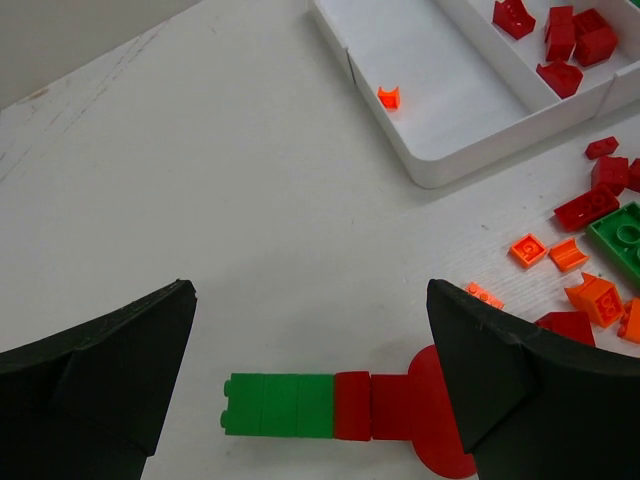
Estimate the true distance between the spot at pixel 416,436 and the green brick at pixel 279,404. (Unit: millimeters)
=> approx. 71 mm
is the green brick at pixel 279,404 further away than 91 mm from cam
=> yes
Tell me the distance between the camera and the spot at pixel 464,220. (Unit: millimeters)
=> approx. 275 mm
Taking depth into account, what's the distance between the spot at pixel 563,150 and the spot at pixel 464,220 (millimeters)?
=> approx. 87 mm
